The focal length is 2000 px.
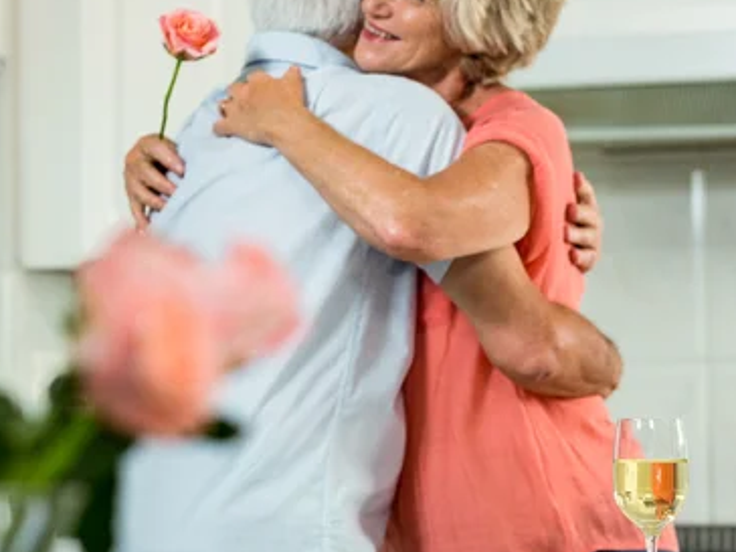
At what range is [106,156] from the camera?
12.6 feet

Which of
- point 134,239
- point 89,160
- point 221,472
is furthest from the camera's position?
point 89,160

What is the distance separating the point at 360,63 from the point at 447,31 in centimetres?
10

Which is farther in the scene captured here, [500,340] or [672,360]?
[672,360]

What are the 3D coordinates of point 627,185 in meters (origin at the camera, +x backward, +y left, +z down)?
(-3.93, -0.51, -0.18)

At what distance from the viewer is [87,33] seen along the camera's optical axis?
3849mm

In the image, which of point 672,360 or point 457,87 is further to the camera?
point 672,360

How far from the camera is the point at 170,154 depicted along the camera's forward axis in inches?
80.3

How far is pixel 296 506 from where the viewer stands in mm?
1905

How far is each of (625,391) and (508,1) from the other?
6.34 feet

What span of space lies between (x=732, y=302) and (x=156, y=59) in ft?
3.96

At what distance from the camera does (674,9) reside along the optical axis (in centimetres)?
348

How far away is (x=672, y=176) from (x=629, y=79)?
1.66 ft

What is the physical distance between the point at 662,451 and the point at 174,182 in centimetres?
62

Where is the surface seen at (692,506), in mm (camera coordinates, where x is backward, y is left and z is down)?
(-3866, -628, 446)

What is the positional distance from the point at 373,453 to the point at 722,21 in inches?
66.8

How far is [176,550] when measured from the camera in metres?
1.89

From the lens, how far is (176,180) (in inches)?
80.2

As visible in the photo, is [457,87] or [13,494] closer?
[13,494]

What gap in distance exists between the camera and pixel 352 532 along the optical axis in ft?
6.35

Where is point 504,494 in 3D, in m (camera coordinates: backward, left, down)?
(-2.02, -0.14, 0.22)

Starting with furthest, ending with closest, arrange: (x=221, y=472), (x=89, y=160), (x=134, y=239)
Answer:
(x=89, y=160) > (x=221, y=472) > (x=134, y=239)

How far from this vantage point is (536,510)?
2014 mm
